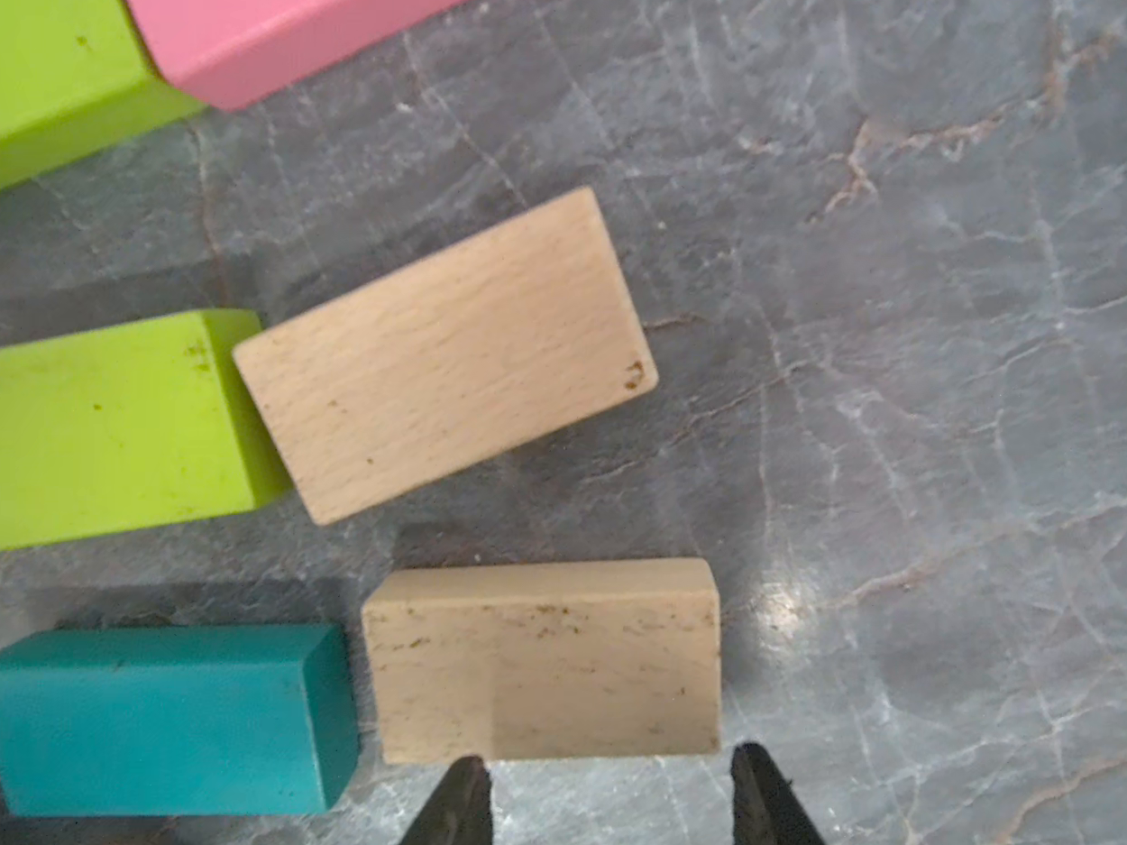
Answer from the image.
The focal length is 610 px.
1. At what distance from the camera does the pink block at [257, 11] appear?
8.2 centimeters.
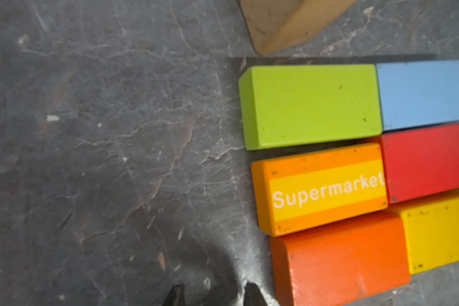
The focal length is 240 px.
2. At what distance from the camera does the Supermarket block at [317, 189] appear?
9.8 centimeters.
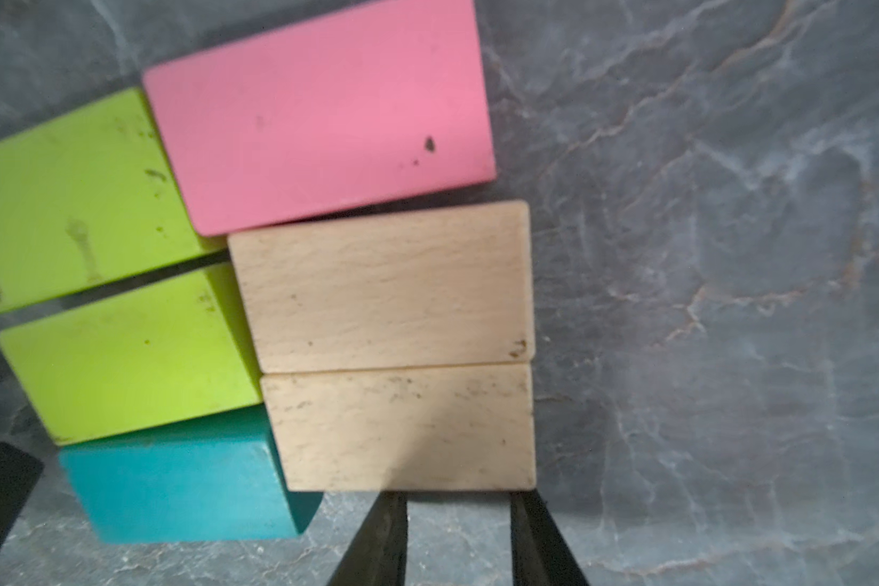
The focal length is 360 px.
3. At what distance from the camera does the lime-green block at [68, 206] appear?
7.3 centimeters.
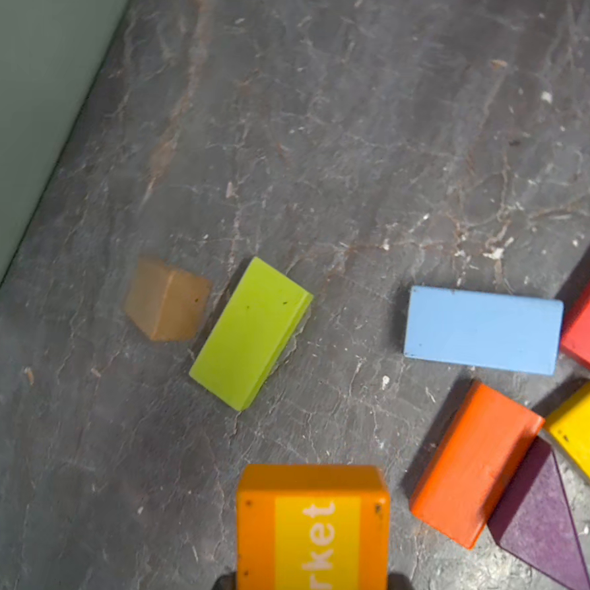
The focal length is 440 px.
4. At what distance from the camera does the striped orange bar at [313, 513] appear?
8.3 centimeters.
